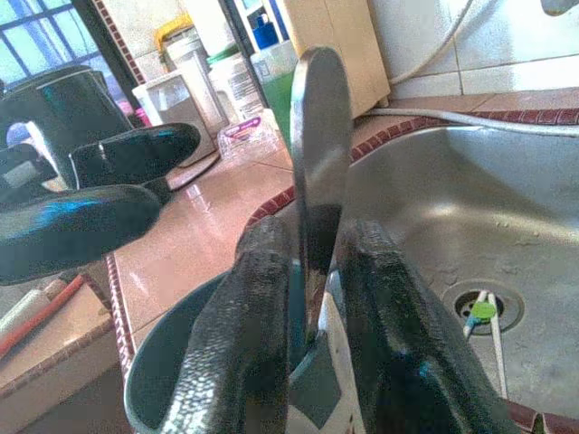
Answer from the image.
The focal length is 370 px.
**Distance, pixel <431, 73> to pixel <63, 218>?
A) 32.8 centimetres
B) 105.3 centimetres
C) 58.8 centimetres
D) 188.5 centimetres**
C) 58.8 centimetres

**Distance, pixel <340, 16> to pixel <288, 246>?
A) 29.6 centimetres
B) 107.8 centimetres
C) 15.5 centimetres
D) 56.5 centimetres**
D) 56.5 centimetres

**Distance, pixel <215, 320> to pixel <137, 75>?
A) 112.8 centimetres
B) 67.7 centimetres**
A) 112.8 centimetres

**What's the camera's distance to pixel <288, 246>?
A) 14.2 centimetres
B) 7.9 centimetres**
B) 7.9 centimetres

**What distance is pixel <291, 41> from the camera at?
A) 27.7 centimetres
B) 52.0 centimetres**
B) 52.0 centimetres

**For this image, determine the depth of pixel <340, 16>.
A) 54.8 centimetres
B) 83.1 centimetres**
A) 54.8 centimetres

